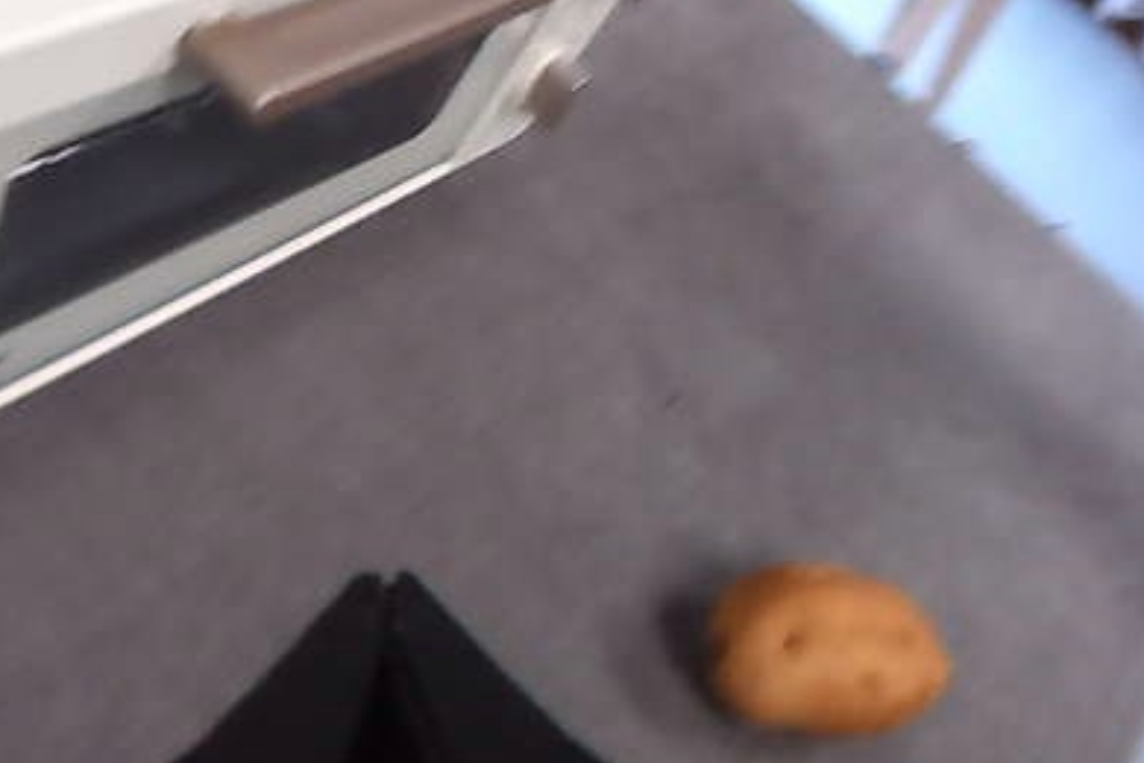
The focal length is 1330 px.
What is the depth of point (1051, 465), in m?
0.69
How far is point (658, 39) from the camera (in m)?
0.77
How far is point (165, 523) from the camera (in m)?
0.46
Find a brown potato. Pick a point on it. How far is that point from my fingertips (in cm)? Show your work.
Where the fingertips would meet: at (394, 671), depth ~ 12.3 cm
Brown potato: at (825, 650), depth ~ 48.0 cm
Ahead = object depth - fingertip depth = 48.0 - 12.3 = 35.7 cm
Right of the fingertips ~ 15.8 cm
Down from the fingertips ~ 7.8 cm
Total distance = sqrt(ahead**2 + right**2 + down**2) = sqrt(35.7**2 + 15.8**2 + 7.8**2) = 39.8 cm
